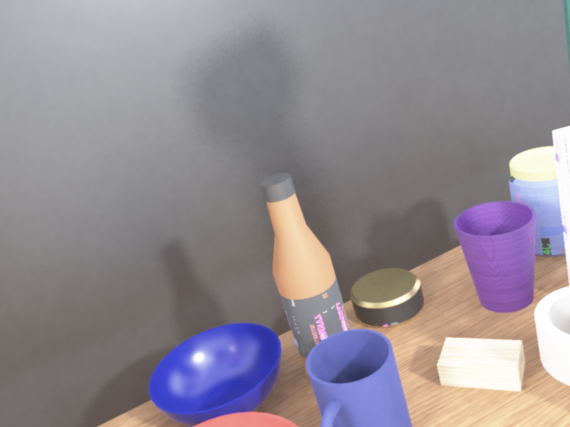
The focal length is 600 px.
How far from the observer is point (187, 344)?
0.69 metres

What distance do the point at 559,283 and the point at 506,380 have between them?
188 mm

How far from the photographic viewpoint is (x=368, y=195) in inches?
38.01

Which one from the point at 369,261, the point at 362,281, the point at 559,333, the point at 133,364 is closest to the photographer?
the point at 559,333

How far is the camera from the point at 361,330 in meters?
0.54

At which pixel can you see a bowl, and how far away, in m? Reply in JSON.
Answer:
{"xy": [217, 373], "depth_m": 0.693}

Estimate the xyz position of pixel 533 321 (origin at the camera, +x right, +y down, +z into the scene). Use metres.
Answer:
(0.265, 0.115, 0.636)

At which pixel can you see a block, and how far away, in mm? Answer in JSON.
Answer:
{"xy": [482, 364], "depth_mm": 557}

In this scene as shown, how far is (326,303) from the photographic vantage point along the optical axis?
0.59 meters

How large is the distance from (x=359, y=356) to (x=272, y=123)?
42.0 cm

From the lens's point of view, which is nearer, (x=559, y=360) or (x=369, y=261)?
(x=559, y=360)

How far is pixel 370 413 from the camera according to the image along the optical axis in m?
0.49

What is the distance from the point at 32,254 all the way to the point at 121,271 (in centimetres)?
11.9

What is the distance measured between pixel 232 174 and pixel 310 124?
140mm

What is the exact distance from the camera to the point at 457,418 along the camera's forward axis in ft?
1.78

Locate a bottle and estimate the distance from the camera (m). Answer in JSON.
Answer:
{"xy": [302, 270], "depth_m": 0.573}

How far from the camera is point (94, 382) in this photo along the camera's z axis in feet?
2.83

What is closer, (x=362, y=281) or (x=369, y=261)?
(x=362, y=281)

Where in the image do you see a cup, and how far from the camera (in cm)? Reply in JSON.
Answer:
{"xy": [500, 254], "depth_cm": 62.3}

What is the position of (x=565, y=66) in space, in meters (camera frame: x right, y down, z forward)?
(0.497, -0.260, 1.060)

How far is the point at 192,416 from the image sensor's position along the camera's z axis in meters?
0.57
